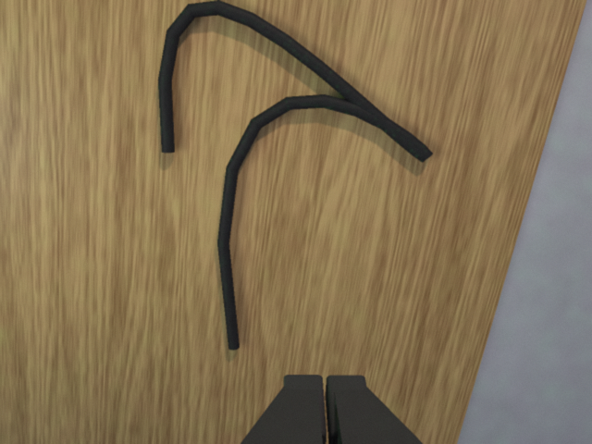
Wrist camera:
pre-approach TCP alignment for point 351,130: right by 22 millimetres; up by 20 millimetres
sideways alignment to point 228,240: left by 42 millimetres
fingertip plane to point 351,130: 152 millimetres
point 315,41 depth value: 246 millimetres
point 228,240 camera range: 270 millimetres
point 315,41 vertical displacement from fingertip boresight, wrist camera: up by 63 millimetres
